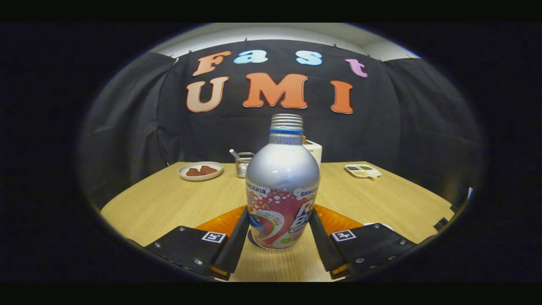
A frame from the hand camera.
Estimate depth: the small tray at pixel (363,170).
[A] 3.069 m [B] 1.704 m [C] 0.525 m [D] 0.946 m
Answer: [C]
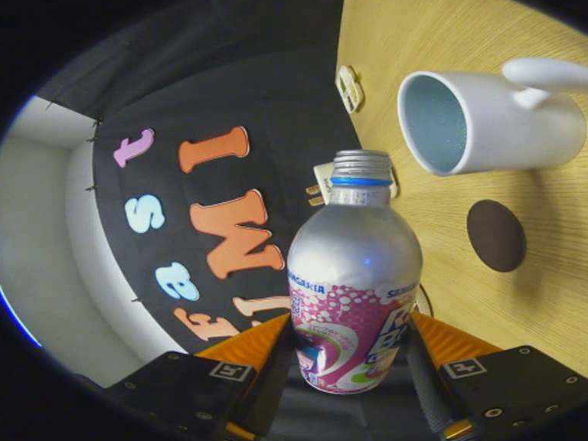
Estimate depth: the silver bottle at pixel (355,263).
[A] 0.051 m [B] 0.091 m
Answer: [B]
